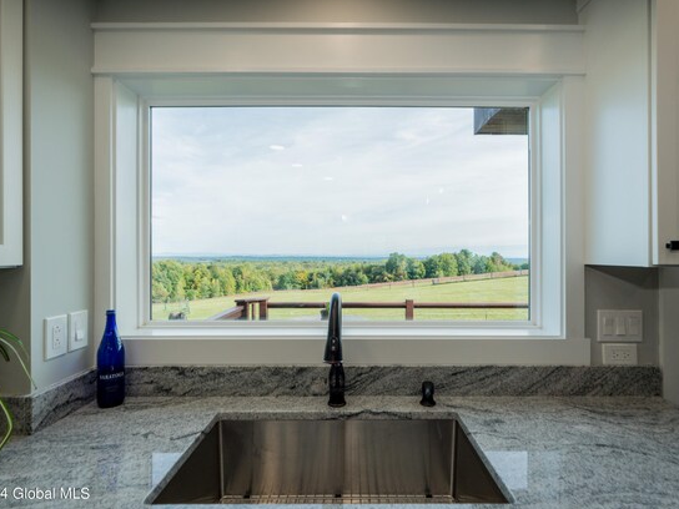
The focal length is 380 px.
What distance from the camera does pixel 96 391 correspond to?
1331mm

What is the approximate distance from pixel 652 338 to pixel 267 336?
4.56 feet

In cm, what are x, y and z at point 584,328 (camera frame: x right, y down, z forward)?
(89, 27, 131)

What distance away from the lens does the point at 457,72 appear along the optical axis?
1312mm

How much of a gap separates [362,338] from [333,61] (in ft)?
3.27

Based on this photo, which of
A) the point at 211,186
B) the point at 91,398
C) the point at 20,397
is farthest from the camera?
the point at 211,186

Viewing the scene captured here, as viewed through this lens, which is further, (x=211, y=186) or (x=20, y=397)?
(x=211, y=186)

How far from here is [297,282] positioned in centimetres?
159

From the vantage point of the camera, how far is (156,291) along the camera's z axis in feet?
5.25

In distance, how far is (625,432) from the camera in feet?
3.38

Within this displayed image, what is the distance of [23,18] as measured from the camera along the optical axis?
1105mm

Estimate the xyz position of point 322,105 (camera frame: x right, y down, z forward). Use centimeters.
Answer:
(-6, -60, 153)

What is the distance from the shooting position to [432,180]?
60.1 inches

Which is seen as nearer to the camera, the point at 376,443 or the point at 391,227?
the point at 376,443

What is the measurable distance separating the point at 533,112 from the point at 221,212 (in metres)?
1.33

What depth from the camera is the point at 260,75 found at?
137cm

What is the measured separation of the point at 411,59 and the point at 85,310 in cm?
142

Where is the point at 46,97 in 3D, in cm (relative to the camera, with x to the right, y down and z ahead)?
(-87, -47, 117)

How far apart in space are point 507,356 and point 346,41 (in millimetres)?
1264

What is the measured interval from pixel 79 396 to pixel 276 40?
1.37 meters

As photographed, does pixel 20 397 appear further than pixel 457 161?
No

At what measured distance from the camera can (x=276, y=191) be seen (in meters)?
1.57

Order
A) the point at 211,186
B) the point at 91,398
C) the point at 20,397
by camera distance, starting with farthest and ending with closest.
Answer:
the point at 211,186
the point at 91,398
the point at 20,397
